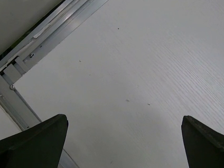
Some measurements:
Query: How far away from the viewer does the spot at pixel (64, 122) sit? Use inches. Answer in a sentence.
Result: The spot at pixel (64, 122) is at a depth of 6.0 in.
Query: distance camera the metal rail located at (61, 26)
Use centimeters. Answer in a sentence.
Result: The estimated depth of the metal rail located at (61, 26) from the camera is 39.6 cm.
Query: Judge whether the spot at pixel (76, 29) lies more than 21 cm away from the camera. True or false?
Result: true
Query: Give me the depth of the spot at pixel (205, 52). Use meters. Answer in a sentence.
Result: The spot at pixel (205, 52) has a depth from the camera of 0.331 m.
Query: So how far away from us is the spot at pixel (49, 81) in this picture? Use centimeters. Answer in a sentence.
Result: The spot at pixel (49, 81) sits 36.6 cm from the camera.
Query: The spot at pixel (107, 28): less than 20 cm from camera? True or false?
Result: false
